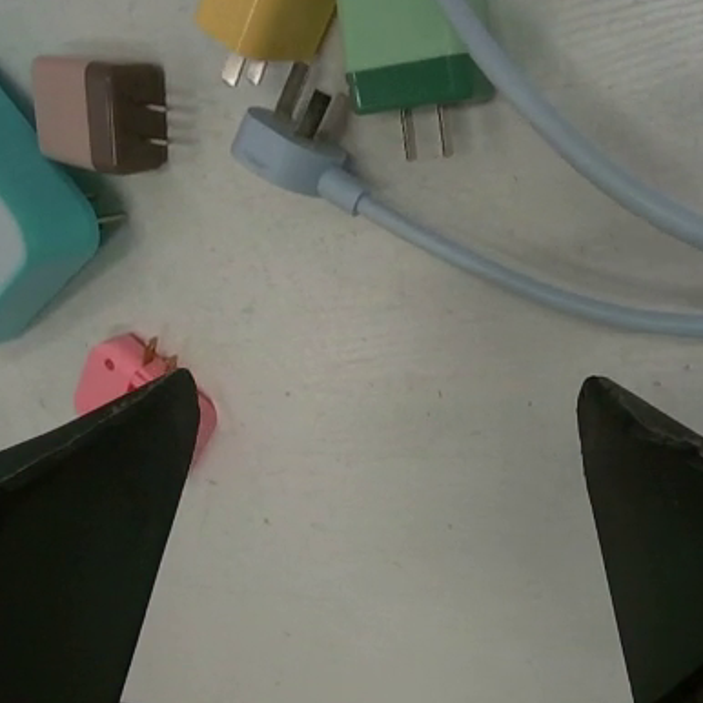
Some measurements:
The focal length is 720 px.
Input: With y growing downward, would a filter keeping objects whose y is smaller than the y of the teal power strip keep the pink socket block at (126,363)? Format: JSON
Output: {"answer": "no"}
Input: If the robot clears objects from left to right in the image, which does it pick first, the yellow plug or the pink socket block at (126,363)? Format: JSON
Output: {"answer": "the pink socket block"}
Input: Rotate the picture 270 degrees clockwise. Does the pink socket block at (126,363) end up above or below the teal power strip? Format: JSON
Output: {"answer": "above"}
Input: Which of the teal power strip or the yellow plug would come nearer the other if slid leftward in the camera's view? Format: JSON
Output: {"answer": "the yellow plug"}
Input: With two side-by-side cameras at this spot, which would have the smaller pixel offset between views: the yellow plug or the pink socket block at (126,363)? Format: JSON
Output: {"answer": "the pink socket block"}
